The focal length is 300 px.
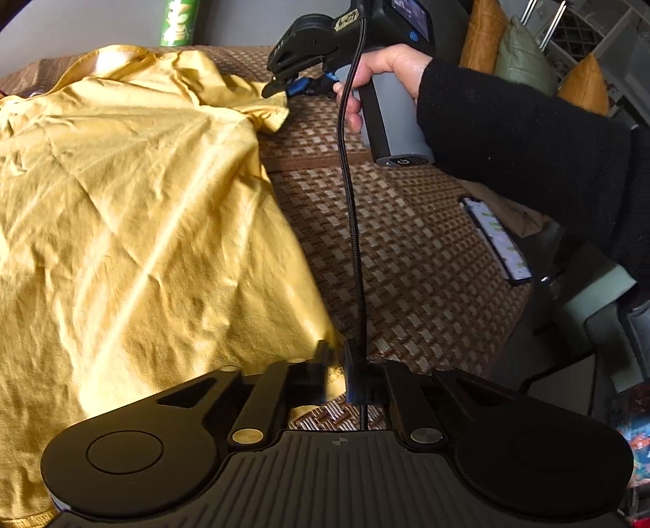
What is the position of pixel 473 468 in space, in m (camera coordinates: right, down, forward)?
(0.027, 0.039, 0.044)

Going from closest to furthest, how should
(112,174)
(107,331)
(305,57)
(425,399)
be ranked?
(425,399)
(107,331)
(112,174)
(305,57)

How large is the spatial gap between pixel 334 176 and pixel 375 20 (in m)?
0.129

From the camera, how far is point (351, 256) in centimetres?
19.6

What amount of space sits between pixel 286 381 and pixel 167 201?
13.2 cm

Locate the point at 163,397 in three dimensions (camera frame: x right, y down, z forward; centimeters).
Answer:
(-4.8, 3.6, 6.9)

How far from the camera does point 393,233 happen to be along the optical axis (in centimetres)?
22.9

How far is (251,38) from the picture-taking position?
0.493 meters

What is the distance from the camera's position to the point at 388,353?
0.548 feet

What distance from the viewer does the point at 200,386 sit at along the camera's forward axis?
80 mm

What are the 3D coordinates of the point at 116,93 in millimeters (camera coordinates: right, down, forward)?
(-202, -164, 187)

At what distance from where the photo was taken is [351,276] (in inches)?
7.42

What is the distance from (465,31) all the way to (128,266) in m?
0.844

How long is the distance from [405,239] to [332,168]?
85 mm

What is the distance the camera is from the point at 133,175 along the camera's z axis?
156mm

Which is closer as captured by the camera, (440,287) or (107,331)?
(107,331)

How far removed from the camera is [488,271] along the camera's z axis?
0.867ft

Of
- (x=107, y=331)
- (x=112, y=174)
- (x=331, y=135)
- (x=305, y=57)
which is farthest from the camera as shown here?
(x=331, y=135)

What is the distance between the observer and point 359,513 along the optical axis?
37 millimetres

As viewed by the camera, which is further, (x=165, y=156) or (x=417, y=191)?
(x=417, y=191)

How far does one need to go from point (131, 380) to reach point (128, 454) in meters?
0.082

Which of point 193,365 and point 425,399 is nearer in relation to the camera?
point 425,399

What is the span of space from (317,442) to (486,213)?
0.346 m
